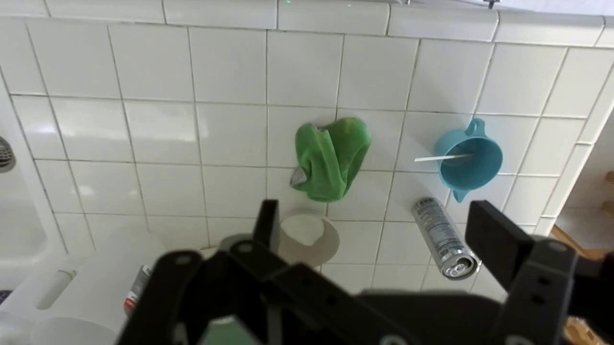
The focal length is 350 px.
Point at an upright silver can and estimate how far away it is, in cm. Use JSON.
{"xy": [443, 236], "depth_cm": 54.9}
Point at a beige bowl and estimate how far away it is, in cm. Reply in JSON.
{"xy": [314, 247], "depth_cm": 67.3}
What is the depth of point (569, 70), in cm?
53.8
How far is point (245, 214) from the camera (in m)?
0.658
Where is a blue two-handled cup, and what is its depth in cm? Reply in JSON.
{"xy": [468, 165], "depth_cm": 59.6}
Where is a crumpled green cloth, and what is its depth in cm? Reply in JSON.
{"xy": [330, 161], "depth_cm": 56.7}
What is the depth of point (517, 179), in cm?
63.5
